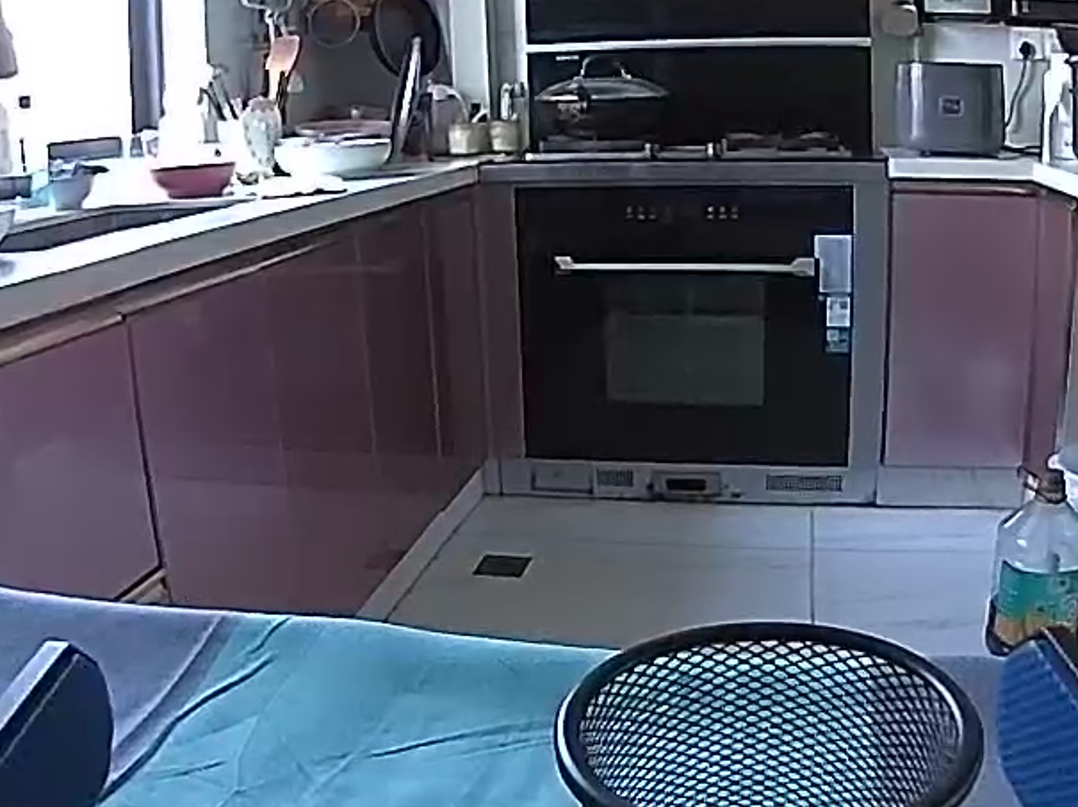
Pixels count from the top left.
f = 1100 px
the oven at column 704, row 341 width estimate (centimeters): 81.4
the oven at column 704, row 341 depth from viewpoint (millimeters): 2407
